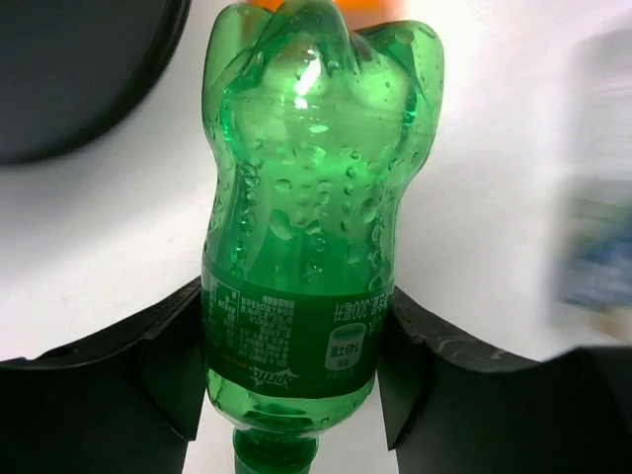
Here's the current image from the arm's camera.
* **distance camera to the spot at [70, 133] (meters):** 0.192
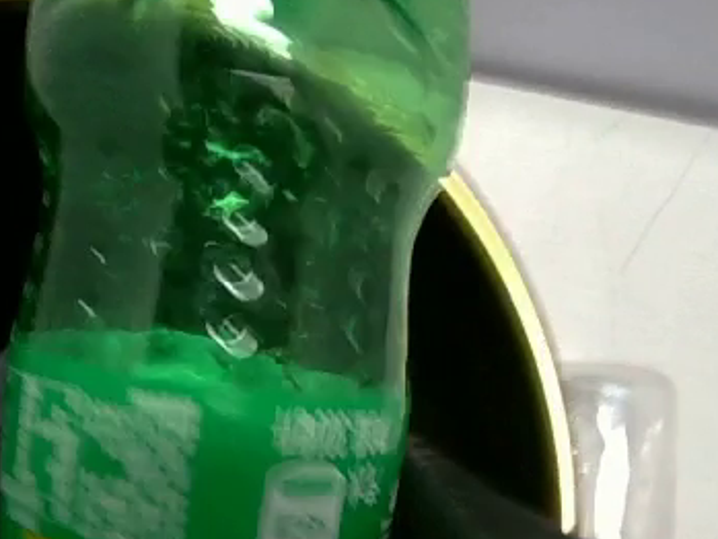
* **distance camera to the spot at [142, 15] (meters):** 0.110
